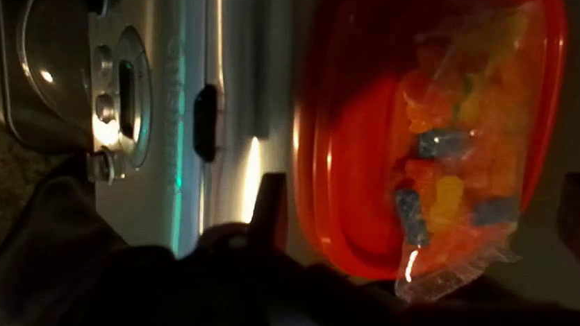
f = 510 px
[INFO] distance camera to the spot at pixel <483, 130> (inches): 9.5
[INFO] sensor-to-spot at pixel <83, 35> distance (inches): 14.1
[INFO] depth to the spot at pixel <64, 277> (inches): 20.7
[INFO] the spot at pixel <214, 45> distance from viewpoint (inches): 7.5
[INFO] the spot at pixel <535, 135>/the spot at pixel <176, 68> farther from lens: spot at pixel <535, 135>
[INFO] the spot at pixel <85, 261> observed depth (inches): 21.0
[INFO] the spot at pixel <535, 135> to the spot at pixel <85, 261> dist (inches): 17.5
